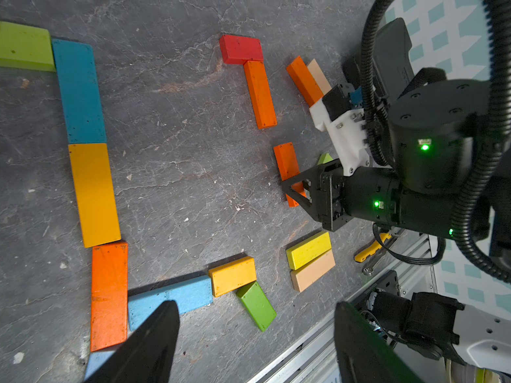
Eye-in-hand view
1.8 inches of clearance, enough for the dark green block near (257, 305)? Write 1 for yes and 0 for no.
1
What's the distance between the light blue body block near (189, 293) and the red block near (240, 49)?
approx. 11.9 inches
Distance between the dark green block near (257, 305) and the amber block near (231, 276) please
approx. 2.2 inches
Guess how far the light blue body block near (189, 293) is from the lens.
approx. 9.7 inches
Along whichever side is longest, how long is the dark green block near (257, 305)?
approx. 2.5 inches
